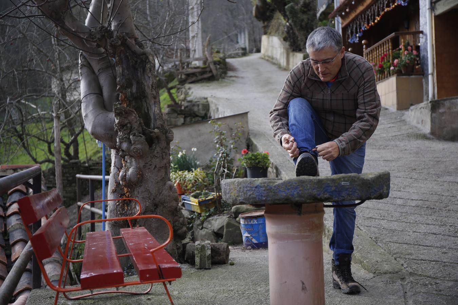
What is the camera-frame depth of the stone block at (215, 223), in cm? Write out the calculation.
Edges: (203, 227), (231, 218)
Physical size across the view: about 44.0 cm
Size in the image = sqrt((231 - 203)^2 + (227 - 218)^2) = 29 px
Focal length: about 420 px
Depth = focal length * physical size / size in the image = 420 * 44.0 / 29 = 637.2 cm
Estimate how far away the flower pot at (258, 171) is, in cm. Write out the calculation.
Edges: (246, 172), (267, 172)
Physical size across the view: about 34.3 cm
Size in the image = 267 - 246 = 21 px
Depth = focal length * physical size / size in the image = 420 * 34.3 / 21 = 686.0 cm
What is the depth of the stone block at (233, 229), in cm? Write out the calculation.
Edges: (230, 218), (230, 245)
Physical size across the view: about 38.1 cm
Size in the image = 245 - 218 = 27 px
Depth = focal length * physical size / size in the image = 420 * 38.1 / 27 = 592.7 cm
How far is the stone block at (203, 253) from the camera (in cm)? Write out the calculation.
Edges: (202, 240), (203, 269)
Physical size across the view: about 25.3 cm
Size in the image = sqrt((203 - 202)^2 + (269 - 240)^2) = 29 px
Depth = focal length * physical size / size in the image = 420 * 25.3 / 29 = 366.4 cm
